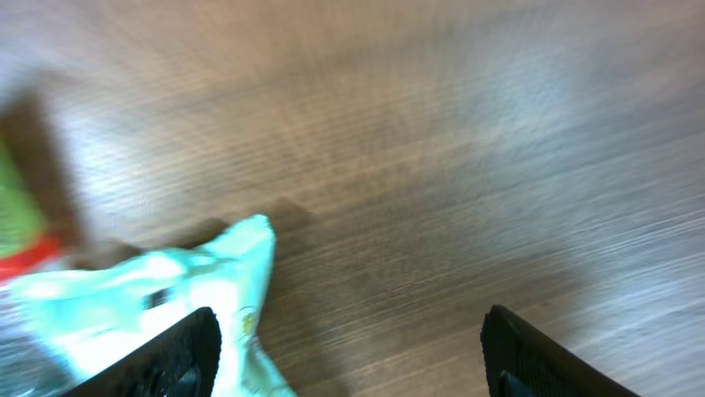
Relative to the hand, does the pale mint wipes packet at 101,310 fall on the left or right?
left
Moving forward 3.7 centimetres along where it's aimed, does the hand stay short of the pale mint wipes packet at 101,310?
no
